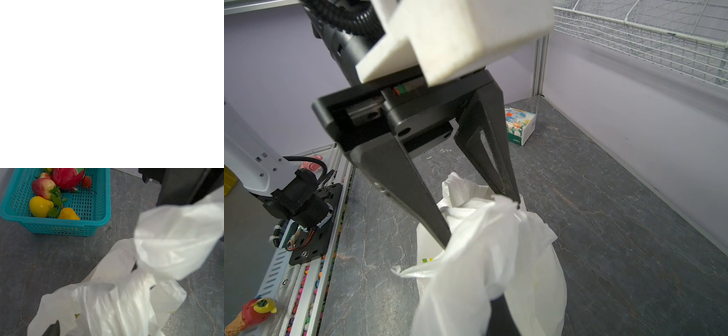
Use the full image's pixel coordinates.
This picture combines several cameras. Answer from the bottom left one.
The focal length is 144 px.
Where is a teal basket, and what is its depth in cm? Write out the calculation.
Pixel: (18, 198)
Opposite edges: (10, 180), (110, 187)
Span in pixels = sqrt((110 - 10)^2 + (187 - 180)^2) = 100 px
Real span: about 26.3 cm
Distance from the camera = focal length * real span / span in pixels = 144 * 26.3 / 100 = 37.9 cm
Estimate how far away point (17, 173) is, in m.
0.387
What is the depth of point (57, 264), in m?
0.394
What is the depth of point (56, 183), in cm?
45.0
